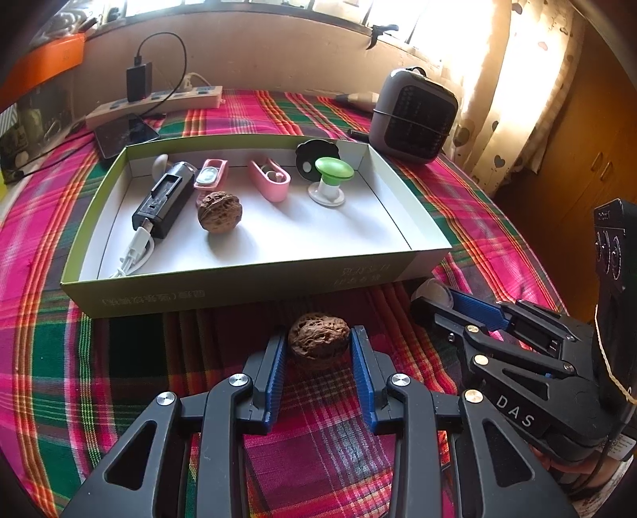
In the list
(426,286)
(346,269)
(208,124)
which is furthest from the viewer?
(208,124)

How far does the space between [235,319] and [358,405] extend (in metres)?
0.080

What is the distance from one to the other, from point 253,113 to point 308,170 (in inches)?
8.09

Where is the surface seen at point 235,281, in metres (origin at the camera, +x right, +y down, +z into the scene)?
(-0.039, 0.005, 0.111)

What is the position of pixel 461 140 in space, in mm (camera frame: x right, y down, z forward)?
(314, -286, 415)

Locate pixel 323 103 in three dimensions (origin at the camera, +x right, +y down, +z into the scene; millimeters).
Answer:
(12, -362, 441)

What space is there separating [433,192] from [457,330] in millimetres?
229

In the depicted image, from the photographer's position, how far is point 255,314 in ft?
0.431

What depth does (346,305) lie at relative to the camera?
0.150 m

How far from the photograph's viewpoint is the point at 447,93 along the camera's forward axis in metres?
0.235

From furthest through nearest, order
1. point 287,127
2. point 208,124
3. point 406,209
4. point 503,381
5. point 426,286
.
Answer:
point 287,127
point 208,124
point 406,209
point 426,286
point 503,381

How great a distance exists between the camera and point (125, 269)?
0.113 m

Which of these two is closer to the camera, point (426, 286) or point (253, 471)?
point (253, 471)

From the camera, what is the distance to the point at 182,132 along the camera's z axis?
0.236 m

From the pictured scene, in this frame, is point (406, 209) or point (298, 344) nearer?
point (298, 344)

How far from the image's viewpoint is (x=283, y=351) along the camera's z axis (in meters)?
0.104

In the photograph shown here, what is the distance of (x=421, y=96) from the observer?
0.784ft

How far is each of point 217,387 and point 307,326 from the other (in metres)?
0.050

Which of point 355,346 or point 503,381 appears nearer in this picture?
point 503,381

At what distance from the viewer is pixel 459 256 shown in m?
0.217

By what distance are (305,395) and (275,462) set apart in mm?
39

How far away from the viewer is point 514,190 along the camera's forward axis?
730mm

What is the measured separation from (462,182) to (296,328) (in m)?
0.406
